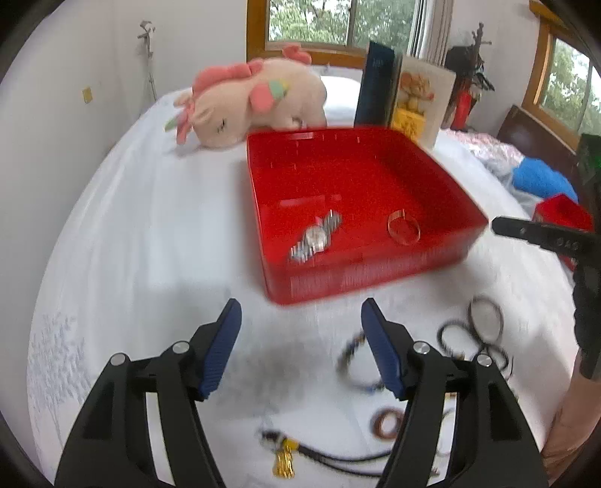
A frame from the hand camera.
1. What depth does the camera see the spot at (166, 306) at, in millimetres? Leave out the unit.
199
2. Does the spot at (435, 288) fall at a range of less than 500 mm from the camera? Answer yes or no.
Yes.
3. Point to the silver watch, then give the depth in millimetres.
(315, 238), 248 mm
